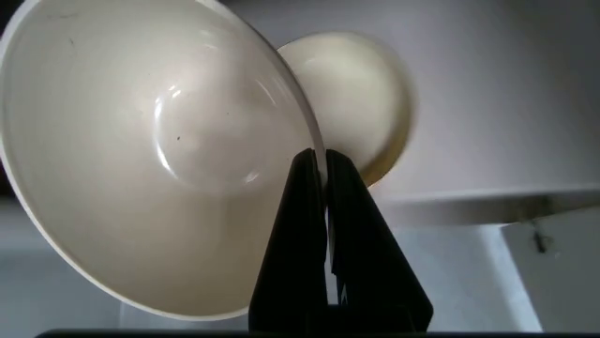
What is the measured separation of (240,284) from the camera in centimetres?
15.3

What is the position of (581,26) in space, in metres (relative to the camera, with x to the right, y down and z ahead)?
(0.207, -0.102, 0.222)

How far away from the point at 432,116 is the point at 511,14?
0.10 metres

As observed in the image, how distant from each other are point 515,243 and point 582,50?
25.7cm

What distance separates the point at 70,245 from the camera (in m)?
0.15

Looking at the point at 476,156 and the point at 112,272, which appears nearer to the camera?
the point at 112,272

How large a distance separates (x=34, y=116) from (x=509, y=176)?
28.1cm

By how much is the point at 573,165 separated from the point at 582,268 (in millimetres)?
123

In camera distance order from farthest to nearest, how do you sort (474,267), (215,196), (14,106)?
1. (474,267)
2. (215,196)
3. (14,106)

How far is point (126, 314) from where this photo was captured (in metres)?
0.73

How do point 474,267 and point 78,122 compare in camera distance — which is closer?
point 78,122

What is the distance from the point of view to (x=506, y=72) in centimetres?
23.2

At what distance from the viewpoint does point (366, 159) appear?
248mm

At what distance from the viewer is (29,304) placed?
555 millimetres

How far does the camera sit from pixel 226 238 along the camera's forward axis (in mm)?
169

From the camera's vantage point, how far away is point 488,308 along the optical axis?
529mm

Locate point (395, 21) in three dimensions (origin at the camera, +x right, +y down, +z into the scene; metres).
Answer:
(0.087, -0.132, 0.274)

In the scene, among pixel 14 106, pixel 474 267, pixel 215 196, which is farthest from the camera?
pixel 474 267

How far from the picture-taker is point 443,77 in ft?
0.81

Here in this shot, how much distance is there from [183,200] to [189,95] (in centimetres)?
6.0

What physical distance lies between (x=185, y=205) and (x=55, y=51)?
0.307 ft

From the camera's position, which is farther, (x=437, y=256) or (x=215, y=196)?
(x=437, y=256)

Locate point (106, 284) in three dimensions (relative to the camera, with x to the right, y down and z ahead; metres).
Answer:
(-0.096, 0.059, 0.151)
